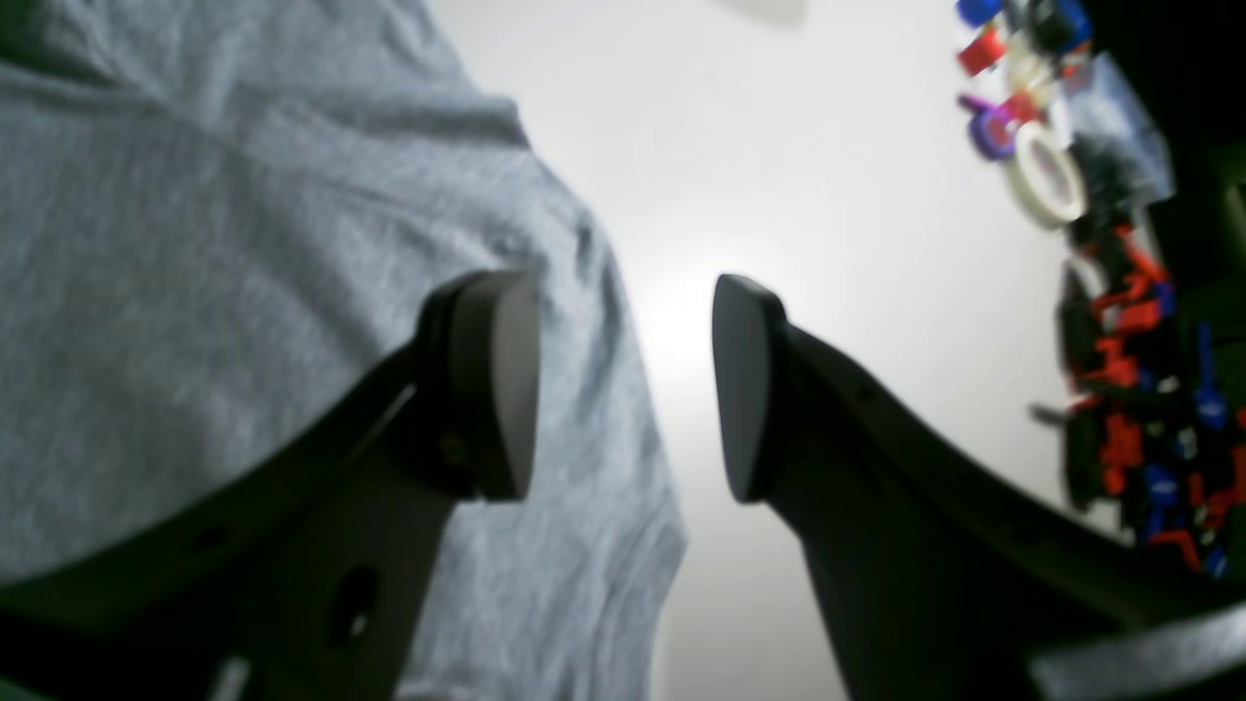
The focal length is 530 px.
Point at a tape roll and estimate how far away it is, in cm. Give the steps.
Pixel: (1044, 176)
Endpoints: (1020, 127), (1068, 223)
Apparent size = √((1068 - 1020)² + (223 - 127)²) = 107 px
Real size ≈ 11.5 cm
Distance = focal length · real size / apparent size = 530 · 11.5 / 107 = 57.0 cm
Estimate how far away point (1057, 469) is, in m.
0.448
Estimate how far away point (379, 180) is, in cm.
24.0
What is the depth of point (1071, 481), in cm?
44.5
